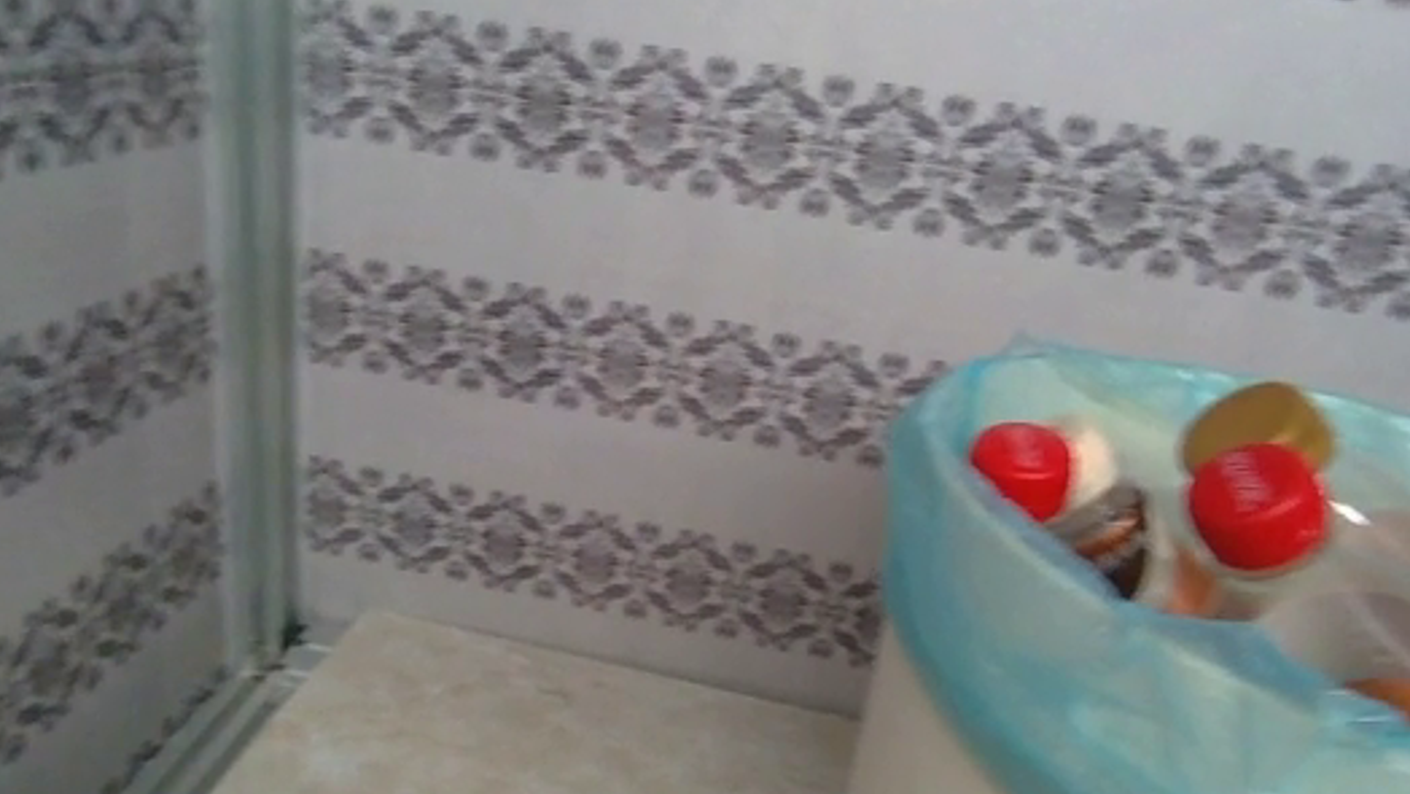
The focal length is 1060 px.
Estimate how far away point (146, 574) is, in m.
0.585
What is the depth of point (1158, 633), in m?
0.214
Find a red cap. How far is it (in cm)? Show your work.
Location: (1257, 499)
Endpoints: (1232, 451), (1289, 564)
Apparent span = √((1289 − 1232)² + (564 − 451)²) = 127 px
Real span ≈ 3.1 cm
Distance = focal length × real span / apparent span = 1060 × 3.1 / 127 = 25.9 cm
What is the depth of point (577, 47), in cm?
54.1
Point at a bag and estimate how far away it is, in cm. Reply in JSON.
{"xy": [1161, 746], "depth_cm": 21.1}
